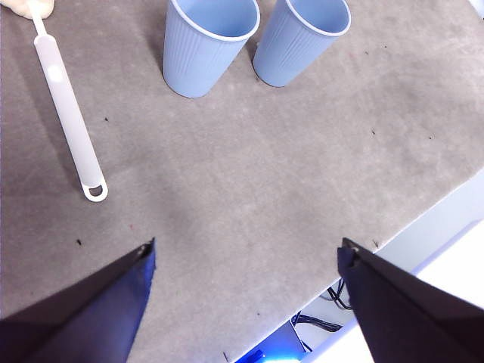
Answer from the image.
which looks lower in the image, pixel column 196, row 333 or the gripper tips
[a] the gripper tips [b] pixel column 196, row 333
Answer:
[b]
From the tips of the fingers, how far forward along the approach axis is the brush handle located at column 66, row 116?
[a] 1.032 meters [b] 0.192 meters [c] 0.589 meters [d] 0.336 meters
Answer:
[b]
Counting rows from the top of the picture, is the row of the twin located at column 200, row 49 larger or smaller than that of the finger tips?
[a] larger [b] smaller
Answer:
[b]
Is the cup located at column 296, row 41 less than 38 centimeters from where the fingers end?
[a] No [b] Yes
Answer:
[b]
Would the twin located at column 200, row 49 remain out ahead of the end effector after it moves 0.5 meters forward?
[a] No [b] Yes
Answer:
[a]
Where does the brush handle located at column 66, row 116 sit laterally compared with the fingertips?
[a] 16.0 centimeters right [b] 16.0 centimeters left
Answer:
[b]
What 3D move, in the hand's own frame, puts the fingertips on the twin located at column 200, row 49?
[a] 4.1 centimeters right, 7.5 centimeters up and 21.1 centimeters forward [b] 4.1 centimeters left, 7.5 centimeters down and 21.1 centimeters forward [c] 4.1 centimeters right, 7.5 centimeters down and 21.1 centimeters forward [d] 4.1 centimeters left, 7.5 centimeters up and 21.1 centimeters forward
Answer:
[d]
